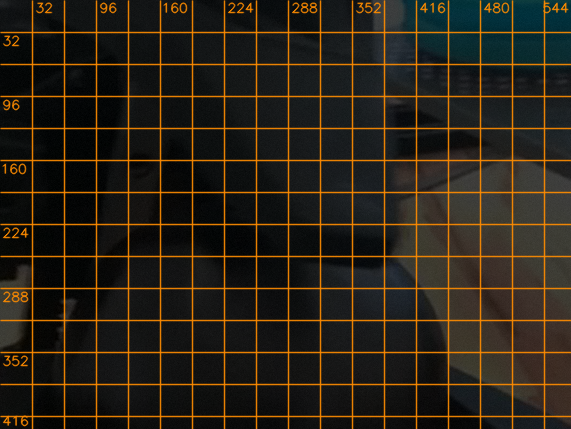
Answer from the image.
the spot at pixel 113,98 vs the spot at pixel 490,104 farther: spot at pixel 490,104
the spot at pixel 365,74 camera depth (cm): 9
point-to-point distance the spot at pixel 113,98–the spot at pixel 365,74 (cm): 7
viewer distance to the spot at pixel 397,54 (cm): 50
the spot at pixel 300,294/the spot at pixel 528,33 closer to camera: spot at pixel 300,294
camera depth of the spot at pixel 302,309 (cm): 8
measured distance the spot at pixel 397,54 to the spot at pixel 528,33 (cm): 9
